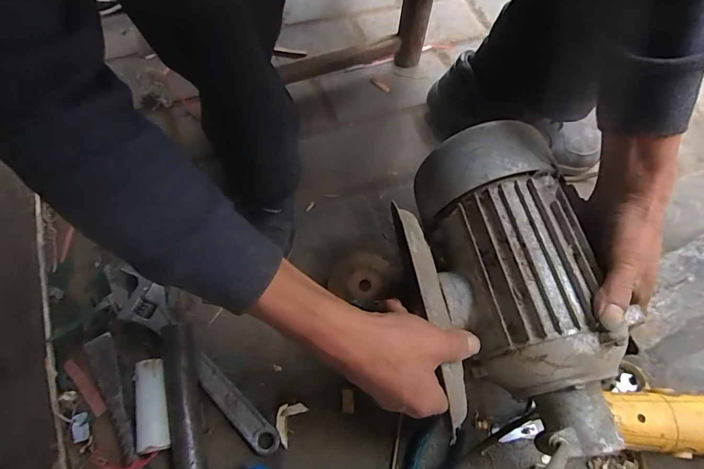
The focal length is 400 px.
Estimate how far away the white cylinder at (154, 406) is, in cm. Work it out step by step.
Opposite edges: (149, 358), (152, 453)
True size ≈ 10.5 cm
Size in pixels = √((152 - 149)² + (453 - 358)²) = 95 px
Distance = focal length · true size / size in pixels = 400 · 10.5 / 95 = 44.2 cm
